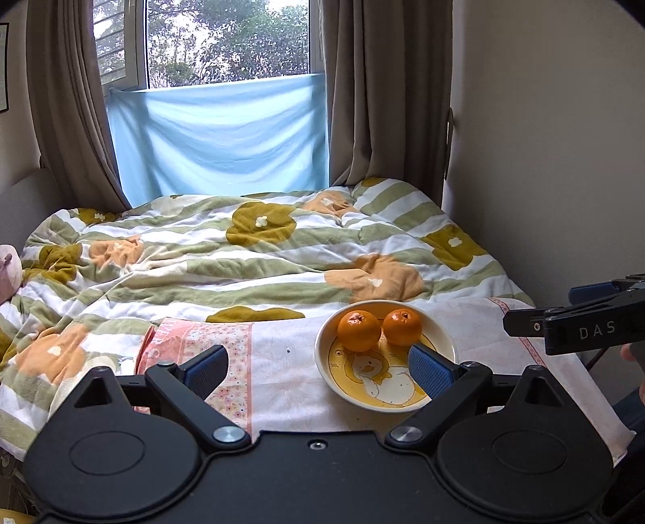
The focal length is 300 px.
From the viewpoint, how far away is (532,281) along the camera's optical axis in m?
0.93

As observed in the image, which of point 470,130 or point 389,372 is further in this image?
point 470,130

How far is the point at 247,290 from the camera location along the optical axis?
2.705ft

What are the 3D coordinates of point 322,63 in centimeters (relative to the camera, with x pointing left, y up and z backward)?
(-2.2, 107.7, -121.1)

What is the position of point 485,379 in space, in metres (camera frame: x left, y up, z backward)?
(-0.055, -0.033, -0.083)

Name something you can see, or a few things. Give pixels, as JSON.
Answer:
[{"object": "curtained window", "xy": [226, 40]}]

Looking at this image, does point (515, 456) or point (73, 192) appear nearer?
point (515, 456)

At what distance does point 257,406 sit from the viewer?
35.9 centimetres

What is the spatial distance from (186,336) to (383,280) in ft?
1.87

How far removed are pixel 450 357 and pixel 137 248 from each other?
1051mm

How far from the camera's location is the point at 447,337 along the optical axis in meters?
0.41

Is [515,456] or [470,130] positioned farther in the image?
[470,130]

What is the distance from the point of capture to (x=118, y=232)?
106.4 centimetres

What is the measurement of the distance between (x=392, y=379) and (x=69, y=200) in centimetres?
171.9

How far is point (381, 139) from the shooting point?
1204 mm

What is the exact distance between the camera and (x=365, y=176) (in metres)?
1.32

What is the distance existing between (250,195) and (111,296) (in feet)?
2.62

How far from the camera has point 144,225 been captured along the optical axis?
1.14m
